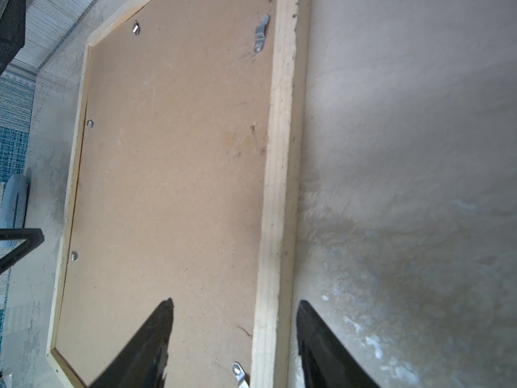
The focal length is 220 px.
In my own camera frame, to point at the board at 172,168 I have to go up.
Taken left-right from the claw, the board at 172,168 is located fifty-five millimetres to the left.
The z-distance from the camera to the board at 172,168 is two hundred one millimetres.
